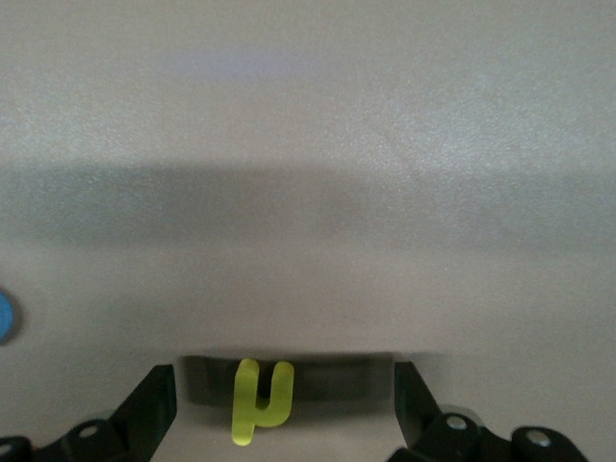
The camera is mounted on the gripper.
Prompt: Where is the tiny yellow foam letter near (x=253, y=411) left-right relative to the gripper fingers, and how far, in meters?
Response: Left by 0.011 meters.

